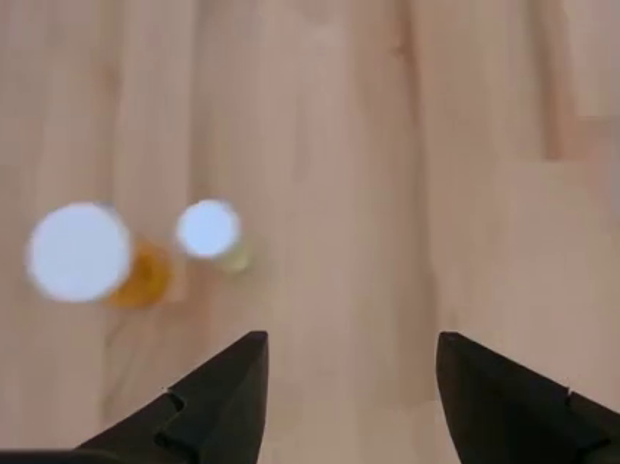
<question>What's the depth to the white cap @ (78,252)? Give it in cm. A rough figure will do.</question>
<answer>21</answer>
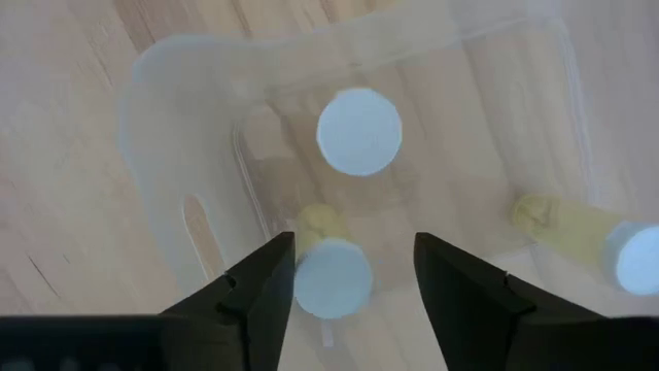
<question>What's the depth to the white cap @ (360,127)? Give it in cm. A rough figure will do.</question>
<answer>10</answer>
